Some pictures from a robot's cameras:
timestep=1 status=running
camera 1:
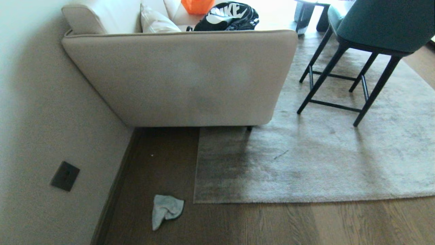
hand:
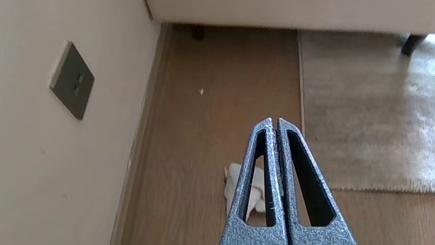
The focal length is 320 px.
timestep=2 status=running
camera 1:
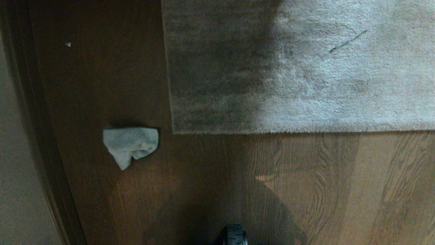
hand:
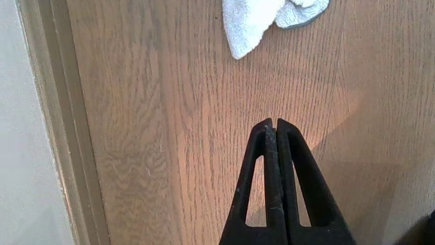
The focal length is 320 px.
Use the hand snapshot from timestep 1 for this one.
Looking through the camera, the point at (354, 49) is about 96.0 centimetres away.
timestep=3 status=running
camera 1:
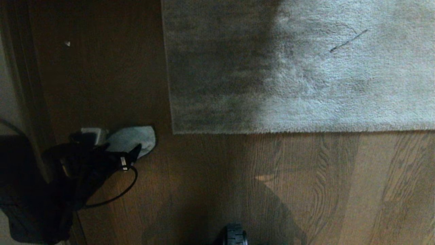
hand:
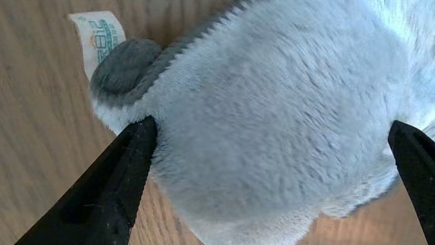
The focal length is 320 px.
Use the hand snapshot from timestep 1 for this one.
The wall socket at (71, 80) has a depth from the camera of 47.8 centimetres.
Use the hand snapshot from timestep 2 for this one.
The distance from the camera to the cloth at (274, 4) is 37.0 centimetres.
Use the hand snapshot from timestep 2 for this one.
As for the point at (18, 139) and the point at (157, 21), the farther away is the point at (157, 21).
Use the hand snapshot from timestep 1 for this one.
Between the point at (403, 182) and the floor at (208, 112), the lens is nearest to the point at (403, 182).
